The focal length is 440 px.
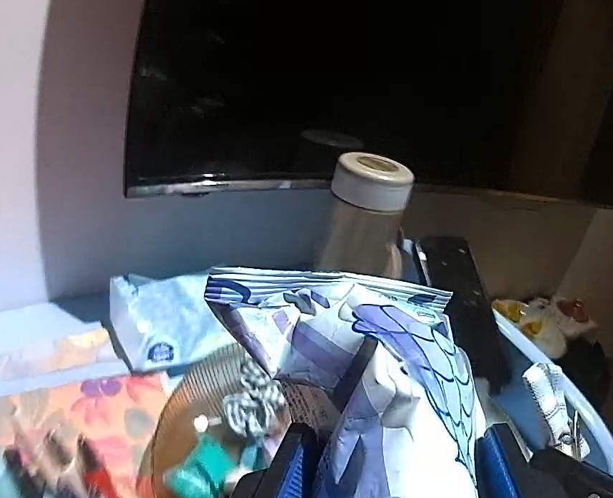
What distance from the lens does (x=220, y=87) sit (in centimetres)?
33.0

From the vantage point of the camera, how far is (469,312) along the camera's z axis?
1.287 ft

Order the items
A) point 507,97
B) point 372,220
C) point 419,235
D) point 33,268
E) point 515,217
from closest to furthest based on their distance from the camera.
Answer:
point 372,220
point 33,268
point 507,97
point 419,235
point 515,217

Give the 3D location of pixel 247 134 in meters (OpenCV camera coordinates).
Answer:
(-0.052, -0.097, 0.362)

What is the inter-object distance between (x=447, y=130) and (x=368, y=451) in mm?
434

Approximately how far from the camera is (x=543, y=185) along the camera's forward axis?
22.87 inches

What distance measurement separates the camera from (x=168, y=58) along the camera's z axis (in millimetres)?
299

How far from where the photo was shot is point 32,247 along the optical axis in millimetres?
411

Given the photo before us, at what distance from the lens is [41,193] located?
39.2 cm

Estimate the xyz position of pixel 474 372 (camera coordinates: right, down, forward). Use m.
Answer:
(0.149, 0.109, 0.362)

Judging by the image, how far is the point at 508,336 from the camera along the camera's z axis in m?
0.399

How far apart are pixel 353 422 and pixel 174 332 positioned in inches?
12.72

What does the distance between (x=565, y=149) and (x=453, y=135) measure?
0.243 metres

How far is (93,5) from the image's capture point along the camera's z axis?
326 millimetres

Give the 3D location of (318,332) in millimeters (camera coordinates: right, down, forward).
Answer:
(3, 19, 100)

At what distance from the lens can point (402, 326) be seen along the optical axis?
0.100m

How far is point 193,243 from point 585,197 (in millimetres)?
640

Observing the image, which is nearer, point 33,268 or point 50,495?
point 50,495

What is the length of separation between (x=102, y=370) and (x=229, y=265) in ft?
0.741

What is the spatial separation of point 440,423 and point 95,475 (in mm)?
139

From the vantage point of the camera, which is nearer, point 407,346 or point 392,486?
point 392,486

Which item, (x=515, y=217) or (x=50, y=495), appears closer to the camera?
(x=50, y=495)

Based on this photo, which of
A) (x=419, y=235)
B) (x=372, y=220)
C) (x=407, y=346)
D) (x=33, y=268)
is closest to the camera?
(x=407, y=346)
